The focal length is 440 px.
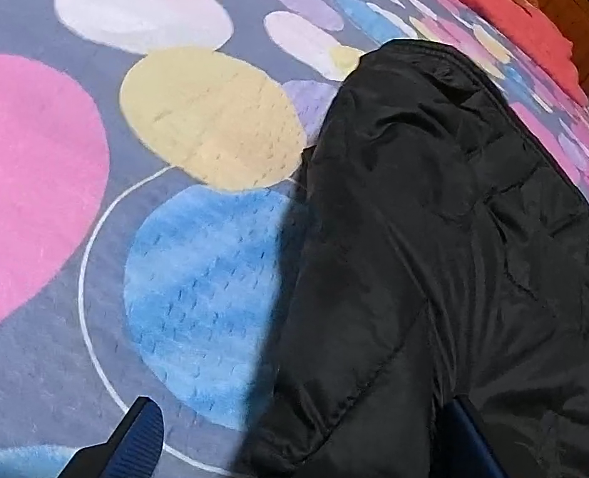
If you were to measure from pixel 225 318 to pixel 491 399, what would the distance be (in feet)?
0.330

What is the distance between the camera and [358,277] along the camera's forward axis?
0.137 m

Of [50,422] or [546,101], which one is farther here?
[546,101]

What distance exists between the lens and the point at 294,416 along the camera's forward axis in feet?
0.359

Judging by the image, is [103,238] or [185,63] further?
[185,63]

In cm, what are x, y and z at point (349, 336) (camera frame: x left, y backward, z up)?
(-1.6, -12.4, -2.8)

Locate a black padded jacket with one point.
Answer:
[482, 273]

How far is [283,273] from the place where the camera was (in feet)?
0.581

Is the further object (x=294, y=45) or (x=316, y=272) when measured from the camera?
(x=294, y=45)

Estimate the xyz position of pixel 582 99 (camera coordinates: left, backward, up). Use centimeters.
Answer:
(-103.7, -128.8, 54.4)

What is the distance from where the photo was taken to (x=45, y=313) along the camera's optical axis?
0.119m

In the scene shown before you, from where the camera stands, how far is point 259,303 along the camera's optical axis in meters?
0.164

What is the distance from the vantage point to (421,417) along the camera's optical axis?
0.112 metres

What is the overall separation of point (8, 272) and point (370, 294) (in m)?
0.117

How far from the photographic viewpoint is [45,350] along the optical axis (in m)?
0.113

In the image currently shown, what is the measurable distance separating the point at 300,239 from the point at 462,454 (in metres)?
0.121

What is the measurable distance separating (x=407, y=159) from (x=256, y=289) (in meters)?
0.083

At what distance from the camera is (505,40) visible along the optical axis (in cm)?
109.7
